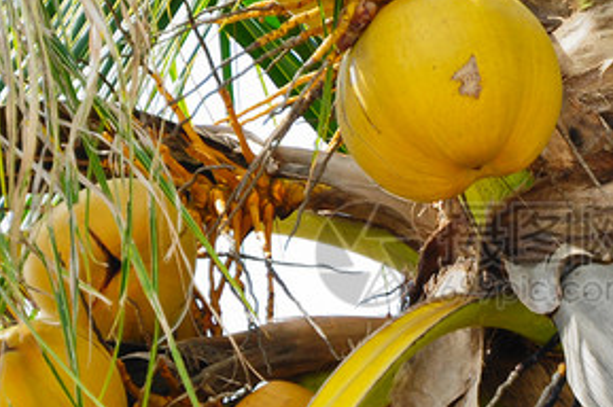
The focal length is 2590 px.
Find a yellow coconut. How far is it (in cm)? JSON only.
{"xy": [448, 90], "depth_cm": 231.3}
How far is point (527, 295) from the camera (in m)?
2.498
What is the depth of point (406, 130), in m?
2.350
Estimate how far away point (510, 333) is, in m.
2.666
